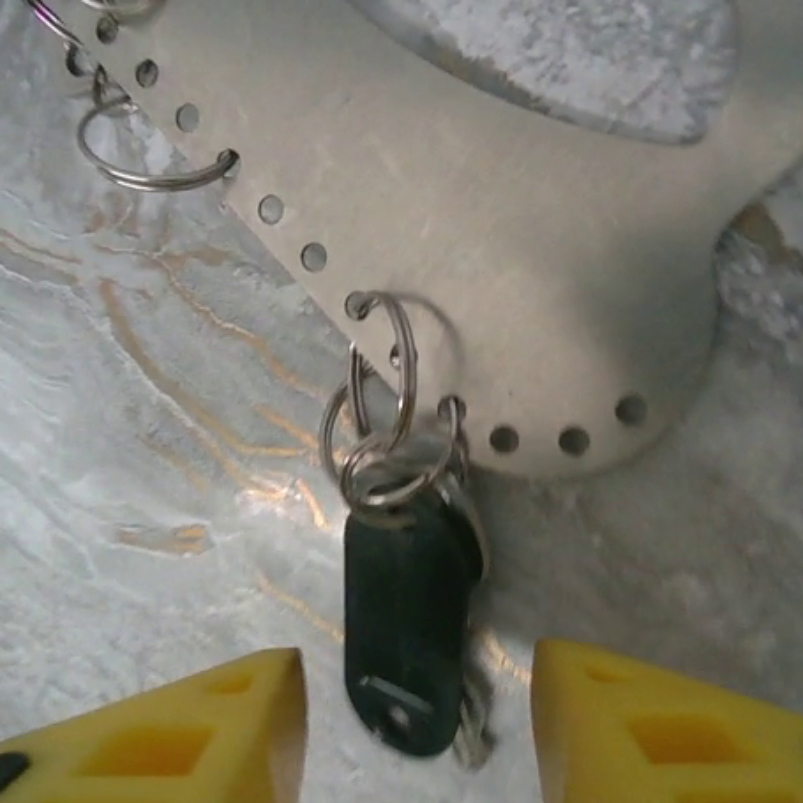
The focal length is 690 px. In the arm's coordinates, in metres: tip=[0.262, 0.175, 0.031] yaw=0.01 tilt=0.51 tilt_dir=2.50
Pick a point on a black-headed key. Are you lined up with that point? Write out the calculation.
Black-headed key: pixel (406, 620)
Going straight down, the gripper lands at: (448, 643)
Error right in the picture ≈ -0.006 m
Error up in the picture ≈ 0.003 m
Picture right, in the arm's axes = (cos(yaw), sin(yaw)) = (cos(0.01), sin(0.01)) = (1.000, 0.010)
Picture up, in the arm's axes = (-sin(yaw), cos(yaw)) = (-0.010, 1.000)
Move = error right × picture right + error up × picture up = -0.006 × (1.000, 0.010) + 0.003 × (-0.010, 1.000) = (-0.006, 0.003) m
Target = tip + move = (0.262, 0.175) + (-0.006, 0.003) = (0.256, 0.178) m
Distance to move = √((-0.006)² + 0.003²) = 0.007 m
Lined up (within 0.02 m)? 0.007 < 0.02, so yes
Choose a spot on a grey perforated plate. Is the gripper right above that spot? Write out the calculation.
Grey perforated plate: pixel (586, 240)
Going straight down, the gripper lands at: (448, 643)
Error right in the picture ≈ 0.020 m
Error up in the picture ≈ 0.058 m
Picture right, in the arm's axes = (cos(yaw), sin(yaw)) = (cos(0.01), sin(0.01)) = (1.000, 0.010)
Picture up, in the arm's axes = (-sin(yaw), cos(yaw)) = (-0.010, 1.000)
Move = error right × picture right + error up × picture up = 0.020 × (1.000, 0.010) + 0.058 × (-0.010, 1.000) = (0.019, 0.058) m
Target = tip + move = (0.262, 0.175) + (0.019, 0.058) = (0.281, 0.233) m
Distance to move = √(0.019² + 0.058²) = 0.061 m
Lined up (within 0.02 m)? 0.061 ≥ 0.02, so no
